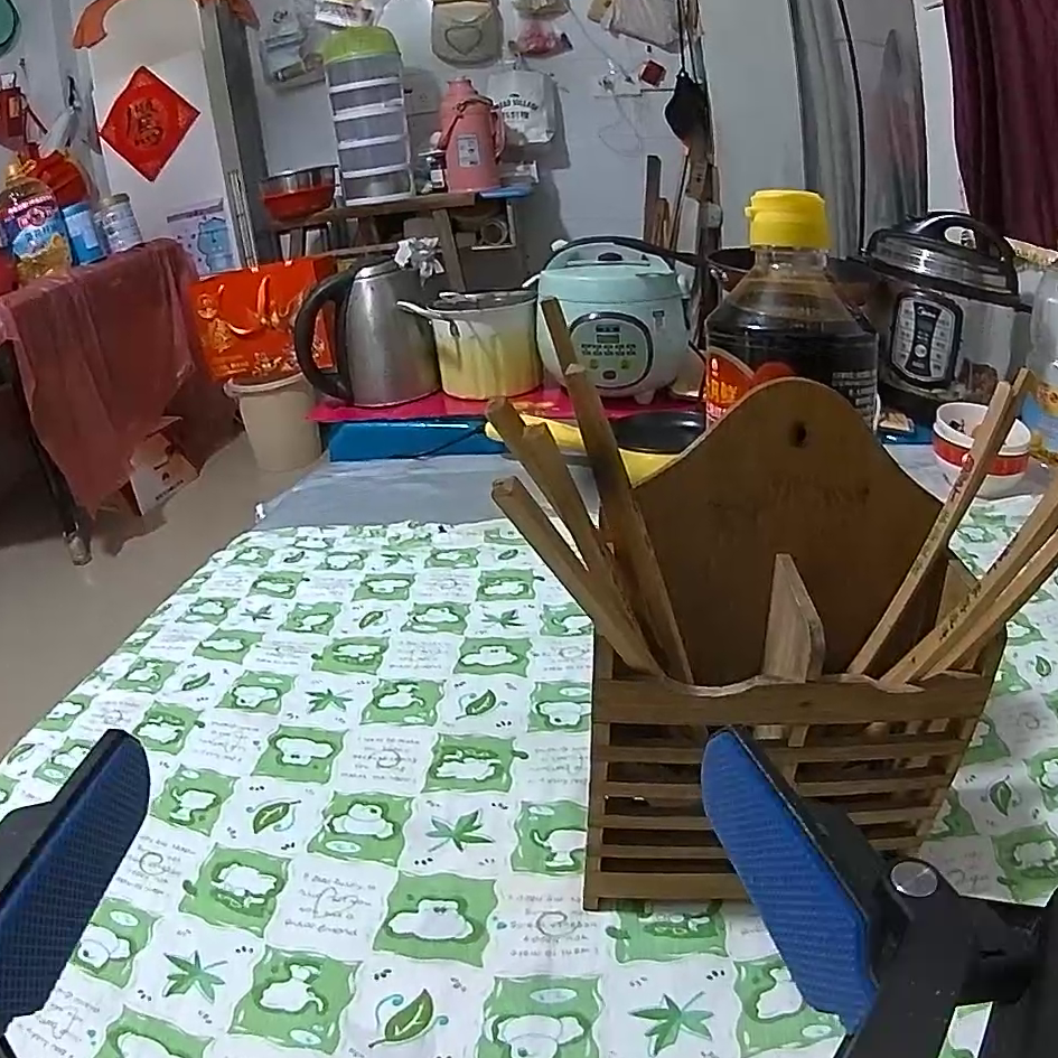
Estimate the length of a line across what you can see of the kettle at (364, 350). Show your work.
Physical size ≈ 21.4 cm
Edges: (347, 270), (377, 405)
Apparent size = √((377 − 347)² + (405 − 270)²) = 138 px
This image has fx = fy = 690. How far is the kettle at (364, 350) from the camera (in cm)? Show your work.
Depth = focal length × physical size ÷ apparent size = 690 × 21.4 ÷ 138 = 107.0 cm
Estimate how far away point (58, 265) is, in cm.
149.0
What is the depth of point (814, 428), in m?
0.213
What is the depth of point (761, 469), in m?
0.224
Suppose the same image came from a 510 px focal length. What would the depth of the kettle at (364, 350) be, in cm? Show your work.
Depth = focal length × physical size ÷ apparent size = 510 × 21.4 ÷ 138 = 79.1 cm
